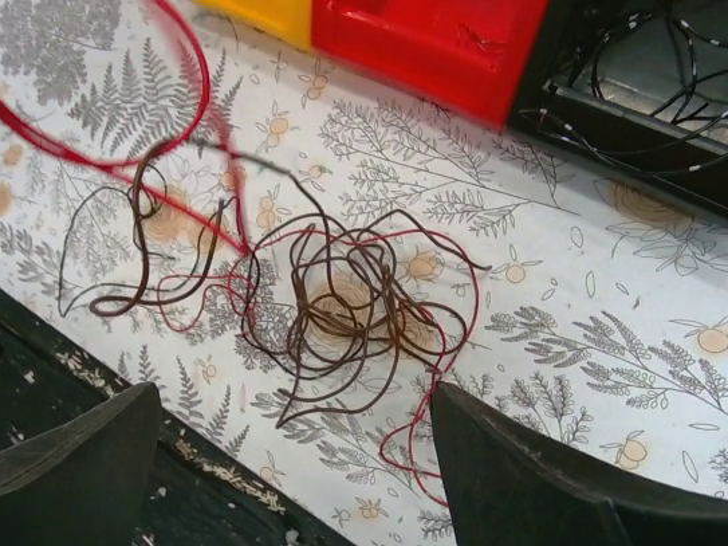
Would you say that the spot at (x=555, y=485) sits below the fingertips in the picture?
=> yes
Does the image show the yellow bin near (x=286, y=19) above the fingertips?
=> yes
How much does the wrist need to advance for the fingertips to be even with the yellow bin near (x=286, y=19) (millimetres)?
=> 247
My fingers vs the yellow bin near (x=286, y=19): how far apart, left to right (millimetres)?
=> 7 left
